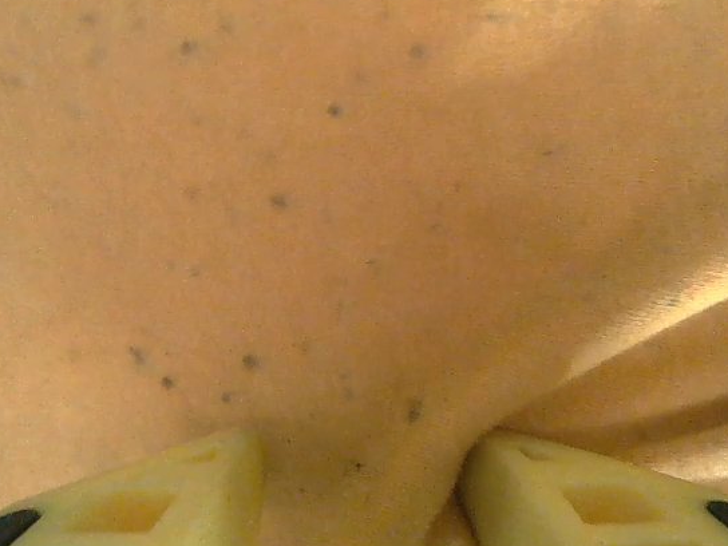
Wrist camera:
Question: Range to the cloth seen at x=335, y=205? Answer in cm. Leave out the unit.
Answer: 8.3

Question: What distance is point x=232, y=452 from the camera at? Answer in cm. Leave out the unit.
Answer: 8.1

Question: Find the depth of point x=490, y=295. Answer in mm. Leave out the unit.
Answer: 82

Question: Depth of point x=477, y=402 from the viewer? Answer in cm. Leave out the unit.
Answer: 8.5

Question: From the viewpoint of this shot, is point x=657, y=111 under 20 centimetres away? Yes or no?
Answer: Yes

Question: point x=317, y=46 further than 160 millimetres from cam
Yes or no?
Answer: No

